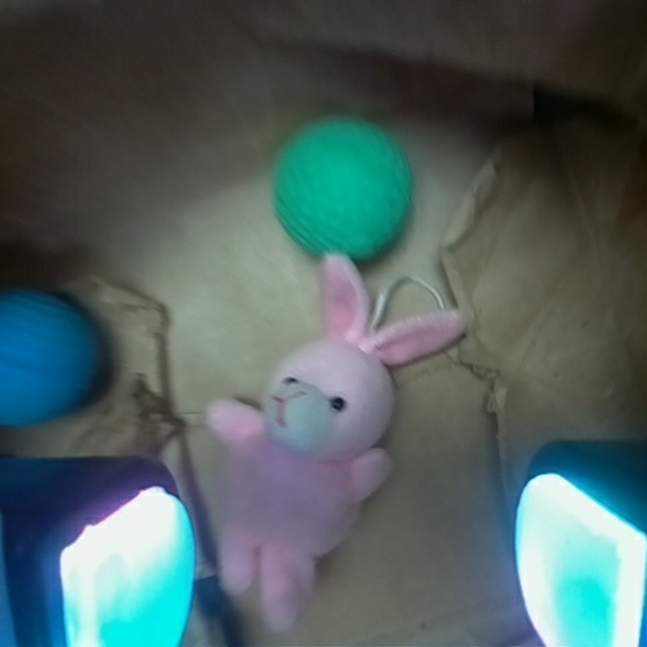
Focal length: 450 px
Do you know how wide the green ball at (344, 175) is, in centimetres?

About 3.7 centimetres, judging by the image.

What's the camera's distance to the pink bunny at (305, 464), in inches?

Depth: 4.7 inches.

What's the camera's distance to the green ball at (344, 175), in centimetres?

It's roughly 11.2 centimetres from the lens.

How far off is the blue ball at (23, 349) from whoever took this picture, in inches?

Close to 4.4 inches.

